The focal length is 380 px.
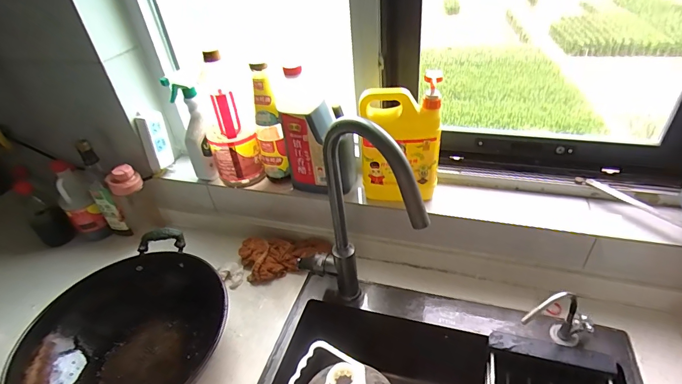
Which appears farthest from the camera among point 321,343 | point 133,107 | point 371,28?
point 133,107

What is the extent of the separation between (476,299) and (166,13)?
88.0 cm

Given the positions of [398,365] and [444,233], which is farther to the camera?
[398,365]

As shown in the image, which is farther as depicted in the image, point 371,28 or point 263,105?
point 263,105

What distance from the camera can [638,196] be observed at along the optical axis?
716mm

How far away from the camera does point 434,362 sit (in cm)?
101.5

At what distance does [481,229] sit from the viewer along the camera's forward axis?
764 mm

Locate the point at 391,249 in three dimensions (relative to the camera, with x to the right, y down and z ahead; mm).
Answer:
(112, 128, 830)

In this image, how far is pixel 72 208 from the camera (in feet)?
3.042

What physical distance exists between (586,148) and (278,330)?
710 mm

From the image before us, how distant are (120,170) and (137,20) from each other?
12.51 inches

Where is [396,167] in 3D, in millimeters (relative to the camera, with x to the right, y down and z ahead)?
(67, -30, 454)

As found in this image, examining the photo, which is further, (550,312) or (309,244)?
(309,244)

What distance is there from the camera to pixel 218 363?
67.2 cm

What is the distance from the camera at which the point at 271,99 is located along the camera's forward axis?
2.422 ft

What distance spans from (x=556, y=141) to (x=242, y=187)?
681mm

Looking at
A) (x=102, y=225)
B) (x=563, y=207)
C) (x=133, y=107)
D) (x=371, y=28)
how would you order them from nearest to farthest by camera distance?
(x=371, y=28), (x=563, y=207), (x=133, y=107), (x=102, y=225)

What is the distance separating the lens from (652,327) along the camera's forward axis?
0.659m

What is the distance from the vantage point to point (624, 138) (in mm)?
728

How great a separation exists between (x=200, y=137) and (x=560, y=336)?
2.652 feet

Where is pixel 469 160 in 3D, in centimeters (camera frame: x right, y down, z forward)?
(28.0, -6.9, 82.3)

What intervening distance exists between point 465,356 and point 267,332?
577mm

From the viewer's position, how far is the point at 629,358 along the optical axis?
0.626 meters
